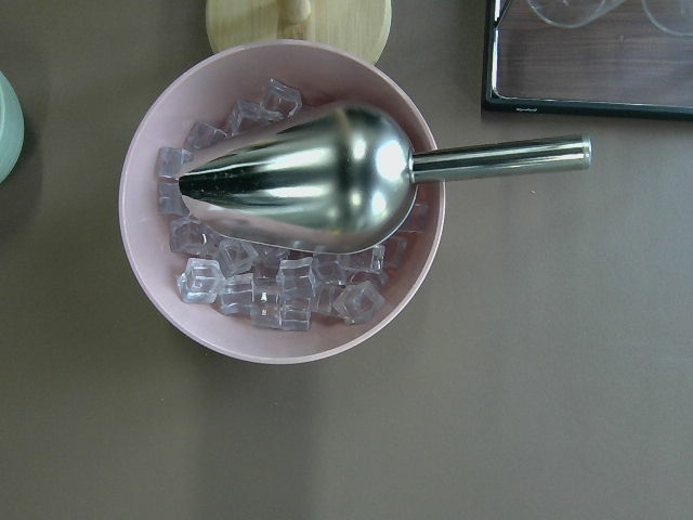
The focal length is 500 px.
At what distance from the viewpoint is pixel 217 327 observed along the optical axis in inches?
12.86

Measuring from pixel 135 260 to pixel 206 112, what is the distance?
0.114 metres

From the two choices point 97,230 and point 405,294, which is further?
point 97,230

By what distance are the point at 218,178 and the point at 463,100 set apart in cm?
21.3

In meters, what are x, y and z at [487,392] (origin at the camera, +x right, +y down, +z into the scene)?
(0.108, 0.104, 0.387)

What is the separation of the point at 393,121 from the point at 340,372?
0.651 feet

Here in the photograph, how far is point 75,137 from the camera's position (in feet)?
1.361

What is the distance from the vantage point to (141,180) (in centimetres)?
32.4

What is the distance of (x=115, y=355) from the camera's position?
0.400 m

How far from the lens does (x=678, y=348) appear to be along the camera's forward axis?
0.384 metres

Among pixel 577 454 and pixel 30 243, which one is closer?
pixel 577 454

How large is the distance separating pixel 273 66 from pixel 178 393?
25.7 centimetres

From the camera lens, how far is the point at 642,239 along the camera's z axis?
0.391 m

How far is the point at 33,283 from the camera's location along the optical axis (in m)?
0.407

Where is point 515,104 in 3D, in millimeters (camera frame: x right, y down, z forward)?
(131, -120, 392)

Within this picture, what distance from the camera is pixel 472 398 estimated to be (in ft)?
1.270

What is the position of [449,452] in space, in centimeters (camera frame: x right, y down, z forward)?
(7.8, 14.9, 38.5)

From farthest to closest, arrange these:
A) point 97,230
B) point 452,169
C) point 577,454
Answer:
1. point 97,230
2. point 577,454
3. point 452,169

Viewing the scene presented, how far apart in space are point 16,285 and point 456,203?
1.191ft

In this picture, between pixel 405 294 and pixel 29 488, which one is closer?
pixel 405 294

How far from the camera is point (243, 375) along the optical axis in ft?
1.297

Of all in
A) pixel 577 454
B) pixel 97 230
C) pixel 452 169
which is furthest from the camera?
pixel 97 230

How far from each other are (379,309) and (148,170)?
0.176 metres
